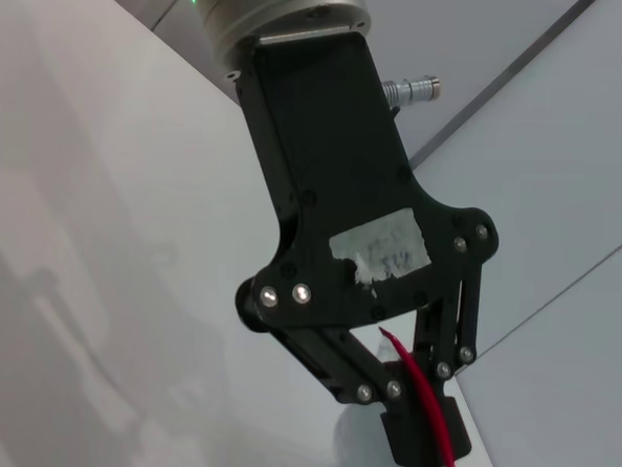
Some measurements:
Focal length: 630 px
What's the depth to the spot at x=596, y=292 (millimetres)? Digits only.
594
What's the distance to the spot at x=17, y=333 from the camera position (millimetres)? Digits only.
247
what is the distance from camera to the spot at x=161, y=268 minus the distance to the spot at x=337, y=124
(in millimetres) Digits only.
199
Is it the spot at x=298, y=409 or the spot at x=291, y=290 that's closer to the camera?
spot at x=291, y=290
